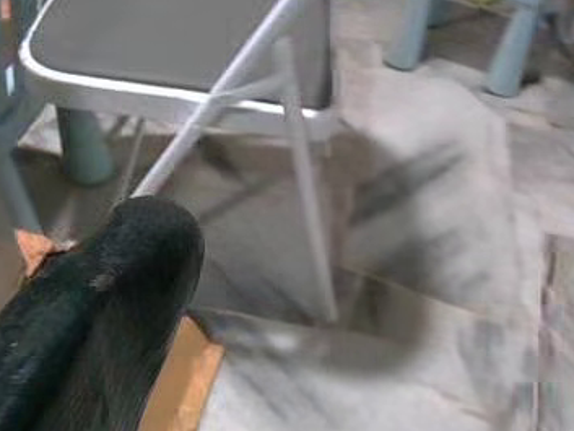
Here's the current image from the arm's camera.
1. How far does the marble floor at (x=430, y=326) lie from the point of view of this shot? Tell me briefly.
Measured from the camera, the marble floor at (x=430, y=326) is 103.6 cm away.
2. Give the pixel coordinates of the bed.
There isn't a bed in this view.
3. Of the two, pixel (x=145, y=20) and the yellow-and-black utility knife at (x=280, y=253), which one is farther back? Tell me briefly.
I can't spot any yellow-and-black utility knife.
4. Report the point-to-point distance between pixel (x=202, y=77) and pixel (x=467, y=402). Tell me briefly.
From pixel (x=202, y=77) to pixel (x=467, y=402) it is 58.6 cm.
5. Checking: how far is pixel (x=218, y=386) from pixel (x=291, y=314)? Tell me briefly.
The real-world distance between pixel (x=218, y=386) and pixel (x=291, y=314) is approximately 16.3 cm.
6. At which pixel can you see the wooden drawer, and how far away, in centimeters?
There isn't a wooden drawer in this view.
